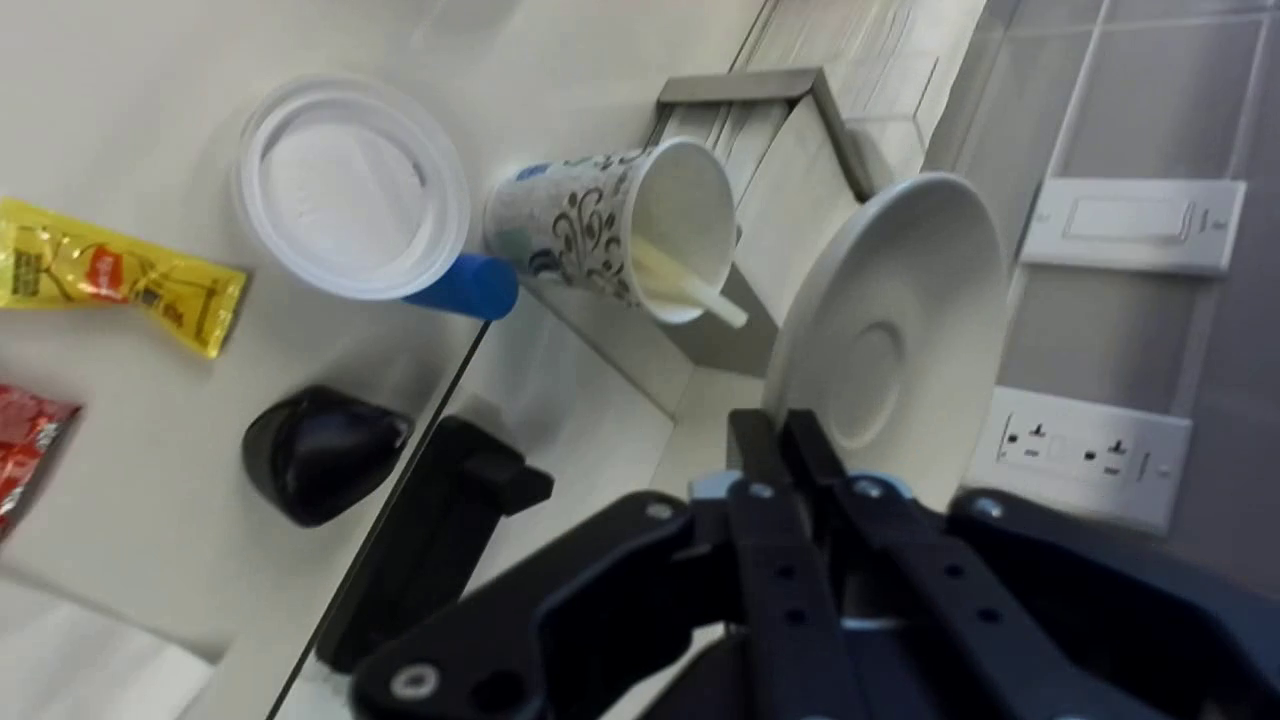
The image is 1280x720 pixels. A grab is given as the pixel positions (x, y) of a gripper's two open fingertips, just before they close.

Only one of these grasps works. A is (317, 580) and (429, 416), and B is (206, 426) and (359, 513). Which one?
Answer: B

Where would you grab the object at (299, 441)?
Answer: [[253, 520], [388, 386]]

